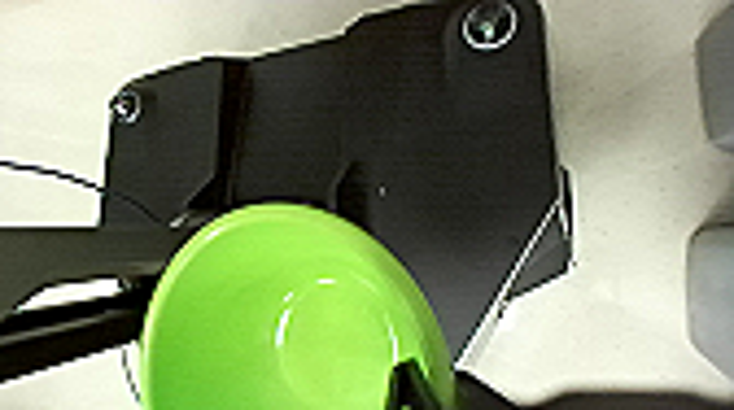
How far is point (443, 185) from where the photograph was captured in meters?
0.416

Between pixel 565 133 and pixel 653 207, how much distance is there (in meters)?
0.170

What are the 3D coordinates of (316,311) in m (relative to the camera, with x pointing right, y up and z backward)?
(-0.021, -0.046, -0.171)

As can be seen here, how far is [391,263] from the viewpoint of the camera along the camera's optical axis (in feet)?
0.494

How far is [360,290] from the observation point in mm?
160

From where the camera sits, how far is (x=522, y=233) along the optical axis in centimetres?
38.1

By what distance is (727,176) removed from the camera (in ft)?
1.875

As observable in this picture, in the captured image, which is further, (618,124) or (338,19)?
(338,19)

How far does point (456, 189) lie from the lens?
411 mm

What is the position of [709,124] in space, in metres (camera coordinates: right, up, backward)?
(0.494, 0.117, -0.566)

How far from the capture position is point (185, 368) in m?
0.157

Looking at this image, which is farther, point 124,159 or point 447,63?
point 124,159

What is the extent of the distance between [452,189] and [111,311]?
1.031 feet

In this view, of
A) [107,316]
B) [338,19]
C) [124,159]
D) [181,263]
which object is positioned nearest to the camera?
[181,263]

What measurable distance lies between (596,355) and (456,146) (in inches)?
17.36

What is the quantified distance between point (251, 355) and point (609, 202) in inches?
24.55

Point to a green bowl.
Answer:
(290, 311)

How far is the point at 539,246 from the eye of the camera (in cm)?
38.2
